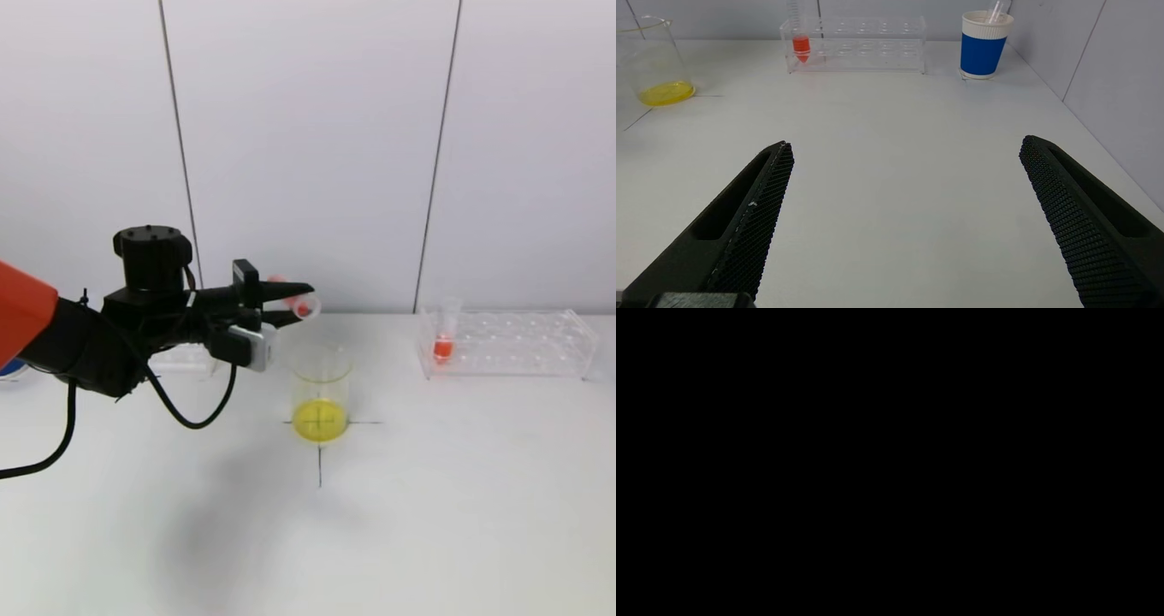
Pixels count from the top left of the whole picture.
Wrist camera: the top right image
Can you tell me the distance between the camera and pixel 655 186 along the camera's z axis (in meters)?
0.30

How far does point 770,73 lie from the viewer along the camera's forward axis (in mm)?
517

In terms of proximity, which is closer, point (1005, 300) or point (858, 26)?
point (1005, 300)

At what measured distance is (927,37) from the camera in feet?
2.21

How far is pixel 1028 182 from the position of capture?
310 mm

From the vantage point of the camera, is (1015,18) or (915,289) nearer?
(915,289)

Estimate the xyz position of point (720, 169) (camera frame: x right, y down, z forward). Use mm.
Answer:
(-181, 17, 318)

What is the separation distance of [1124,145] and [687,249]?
0.40m

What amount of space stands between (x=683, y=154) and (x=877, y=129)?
0.23 m

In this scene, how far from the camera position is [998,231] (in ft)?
0.86

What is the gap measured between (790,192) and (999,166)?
0.22 meters

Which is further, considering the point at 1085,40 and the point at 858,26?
the point at 858,26

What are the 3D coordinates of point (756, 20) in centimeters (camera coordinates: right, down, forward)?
(-28.8, -28.8, 64.7)

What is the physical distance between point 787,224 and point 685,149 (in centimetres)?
18.4

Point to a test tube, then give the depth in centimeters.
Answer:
[801,41], 50.2 centimeters

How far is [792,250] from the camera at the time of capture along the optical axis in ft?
0.80

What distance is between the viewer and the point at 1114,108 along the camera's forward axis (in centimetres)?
34.8

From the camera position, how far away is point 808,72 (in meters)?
0.52
